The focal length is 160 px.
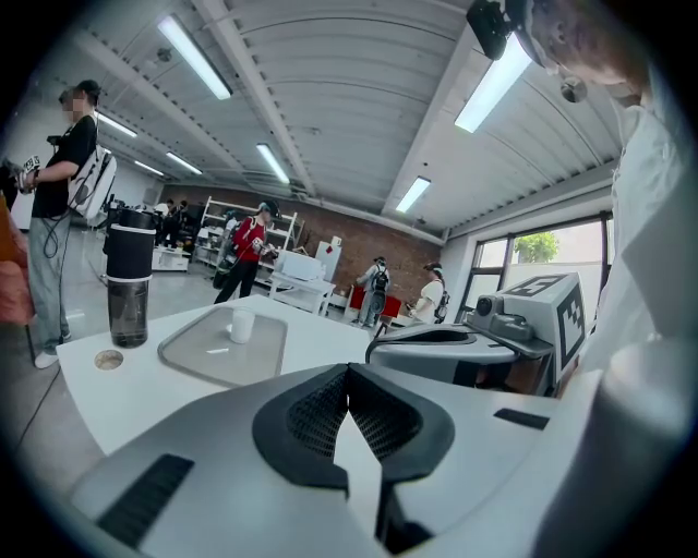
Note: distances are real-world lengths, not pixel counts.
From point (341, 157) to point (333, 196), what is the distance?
1.72m

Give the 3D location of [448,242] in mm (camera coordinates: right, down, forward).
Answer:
(2688, -1008, 3961)

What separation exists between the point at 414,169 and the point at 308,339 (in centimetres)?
290.0

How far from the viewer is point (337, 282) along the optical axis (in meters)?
4.37

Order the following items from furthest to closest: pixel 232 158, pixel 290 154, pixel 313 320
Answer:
pixel 232 158 → pixel 290 154 → pixel 313 320

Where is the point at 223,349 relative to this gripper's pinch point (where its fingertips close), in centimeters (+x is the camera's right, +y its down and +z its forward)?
(-30.1, 10.9, 20.6)

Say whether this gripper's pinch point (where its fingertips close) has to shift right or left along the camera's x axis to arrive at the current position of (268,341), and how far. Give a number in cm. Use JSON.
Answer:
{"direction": "left", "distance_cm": 23.5}

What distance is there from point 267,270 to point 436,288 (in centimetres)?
397.6

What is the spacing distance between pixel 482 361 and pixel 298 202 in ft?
16.34

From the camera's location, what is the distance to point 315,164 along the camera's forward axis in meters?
2.90

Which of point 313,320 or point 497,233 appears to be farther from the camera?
point 497,233

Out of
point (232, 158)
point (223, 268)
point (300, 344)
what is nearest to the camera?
point (300, 344)

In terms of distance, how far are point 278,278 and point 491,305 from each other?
5.702ft

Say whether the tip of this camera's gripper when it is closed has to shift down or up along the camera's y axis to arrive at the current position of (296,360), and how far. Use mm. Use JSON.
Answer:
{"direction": "down", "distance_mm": 158}

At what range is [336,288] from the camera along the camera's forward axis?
438.2 cm

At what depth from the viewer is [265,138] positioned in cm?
228.8

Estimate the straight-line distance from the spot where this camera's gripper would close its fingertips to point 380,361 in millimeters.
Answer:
22

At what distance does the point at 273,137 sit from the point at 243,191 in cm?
279.7

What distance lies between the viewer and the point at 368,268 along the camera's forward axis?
4.35 m

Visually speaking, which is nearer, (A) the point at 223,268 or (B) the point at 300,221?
(A) the point at 223,268

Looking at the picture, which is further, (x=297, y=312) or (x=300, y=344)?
(x=297, y=312)

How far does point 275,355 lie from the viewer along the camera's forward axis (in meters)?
0.38

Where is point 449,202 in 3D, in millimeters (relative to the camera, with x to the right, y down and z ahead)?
(1986, -1528, 2754)

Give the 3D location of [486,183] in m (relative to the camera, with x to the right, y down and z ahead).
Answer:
(2.090, -1.458, 1.838)

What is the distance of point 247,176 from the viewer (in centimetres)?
361.3

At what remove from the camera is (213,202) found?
12.431 feet

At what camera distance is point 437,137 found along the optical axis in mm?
1496
